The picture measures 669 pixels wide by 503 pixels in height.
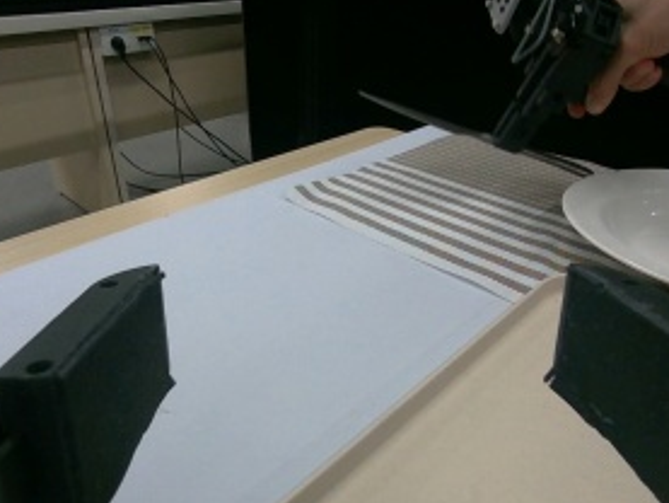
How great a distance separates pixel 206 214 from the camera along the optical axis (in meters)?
0.460

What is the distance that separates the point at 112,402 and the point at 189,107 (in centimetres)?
174.7

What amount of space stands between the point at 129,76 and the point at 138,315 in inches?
63.81

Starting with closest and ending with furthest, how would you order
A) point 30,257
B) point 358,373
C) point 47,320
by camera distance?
point 358,373, point 47,320, point 30,257

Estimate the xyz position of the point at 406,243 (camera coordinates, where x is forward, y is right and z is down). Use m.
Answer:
(0.424, 0.058, -0.007)

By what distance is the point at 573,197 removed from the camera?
422 mm

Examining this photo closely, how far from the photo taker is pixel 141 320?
0.084 m

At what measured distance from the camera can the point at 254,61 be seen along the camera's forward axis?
4.522ft

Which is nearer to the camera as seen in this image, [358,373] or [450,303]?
[358,373]

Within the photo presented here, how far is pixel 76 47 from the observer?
1339mm

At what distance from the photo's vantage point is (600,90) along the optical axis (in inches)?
16.26

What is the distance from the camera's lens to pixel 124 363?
0.258 ft

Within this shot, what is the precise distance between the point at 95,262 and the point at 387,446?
0.260 m

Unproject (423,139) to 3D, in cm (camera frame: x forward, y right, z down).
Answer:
(66.6, 11.3, -14.2)

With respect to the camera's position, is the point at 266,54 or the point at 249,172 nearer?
the point at 249,172

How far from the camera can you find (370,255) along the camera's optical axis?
407 millimetres

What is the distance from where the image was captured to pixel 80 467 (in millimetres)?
66

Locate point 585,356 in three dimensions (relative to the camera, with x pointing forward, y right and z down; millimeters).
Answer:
(92, 44, 18)

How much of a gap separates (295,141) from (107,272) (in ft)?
3.449

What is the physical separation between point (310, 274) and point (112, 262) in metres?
0.148

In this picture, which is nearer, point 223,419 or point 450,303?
point 223,419

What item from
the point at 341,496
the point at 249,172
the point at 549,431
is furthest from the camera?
the point at 249,172

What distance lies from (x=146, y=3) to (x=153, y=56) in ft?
0.500
